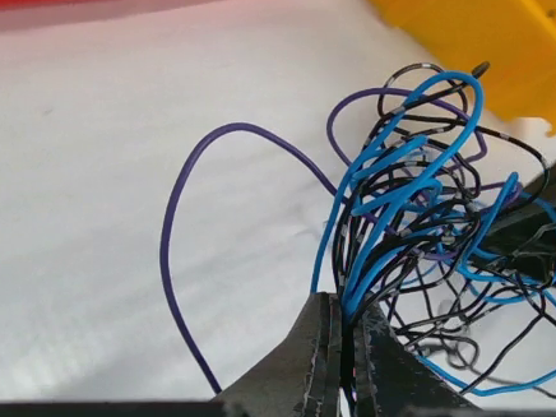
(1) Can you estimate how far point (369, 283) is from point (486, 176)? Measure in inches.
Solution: Approximately 10.7 inches
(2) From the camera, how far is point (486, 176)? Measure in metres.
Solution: Approximately 0.373 metres
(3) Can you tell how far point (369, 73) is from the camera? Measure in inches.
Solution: Approximately 13.7 inches
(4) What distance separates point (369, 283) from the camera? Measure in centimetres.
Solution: Approximately 13.4 centimetres
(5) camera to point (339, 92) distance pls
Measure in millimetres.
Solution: Approximately 329 millimetres
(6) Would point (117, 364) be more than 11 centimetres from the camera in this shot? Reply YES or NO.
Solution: YES
